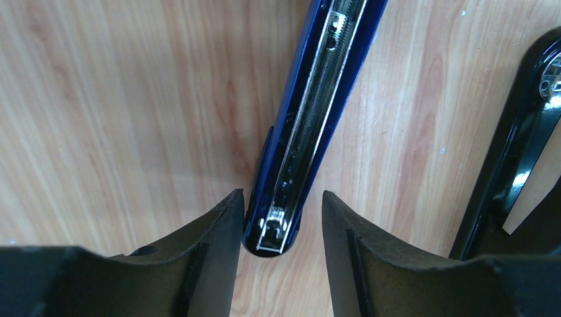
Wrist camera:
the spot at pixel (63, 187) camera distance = 15.2 centimeters
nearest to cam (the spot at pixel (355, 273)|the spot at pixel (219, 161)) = the spot at pixel (355, 273)
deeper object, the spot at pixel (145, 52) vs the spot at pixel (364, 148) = the spot at pixel (364, 148)
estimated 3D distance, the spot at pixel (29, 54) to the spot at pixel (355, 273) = 15.7 centimeters
